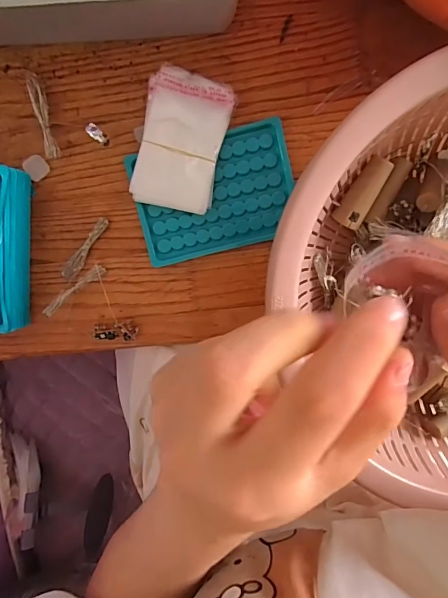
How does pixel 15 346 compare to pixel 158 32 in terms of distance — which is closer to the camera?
pixel 158 32

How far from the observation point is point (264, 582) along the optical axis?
217 mm

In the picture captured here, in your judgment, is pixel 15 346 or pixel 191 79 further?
pixel 15 346

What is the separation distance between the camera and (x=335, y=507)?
297 millimetres

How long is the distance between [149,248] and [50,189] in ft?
0.337

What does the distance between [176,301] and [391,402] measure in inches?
10.08

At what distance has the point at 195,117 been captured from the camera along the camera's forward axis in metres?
0.330

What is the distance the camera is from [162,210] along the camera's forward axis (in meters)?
0.353

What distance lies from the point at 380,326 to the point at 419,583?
180mm

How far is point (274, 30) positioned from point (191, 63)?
0.072 metres

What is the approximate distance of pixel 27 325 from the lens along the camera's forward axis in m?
0.364

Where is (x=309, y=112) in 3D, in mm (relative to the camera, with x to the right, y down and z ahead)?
(71, -154, 339)

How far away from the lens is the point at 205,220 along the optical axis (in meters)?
0.352

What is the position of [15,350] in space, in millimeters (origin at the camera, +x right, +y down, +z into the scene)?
(-192, 48, 379)

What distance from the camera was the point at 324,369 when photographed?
10.8 cm

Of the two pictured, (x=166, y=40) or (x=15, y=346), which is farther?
(x=15, y=346)

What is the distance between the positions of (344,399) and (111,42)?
0.356 m

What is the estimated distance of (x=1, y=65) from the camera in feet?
1.138

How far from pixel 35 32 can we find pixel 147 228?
0.171m

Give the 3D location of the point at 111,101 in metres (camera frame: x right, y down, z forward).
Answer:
(-0.095, -0.168, 0.348)

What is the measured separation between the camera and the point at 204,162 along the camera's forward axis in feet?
1.091
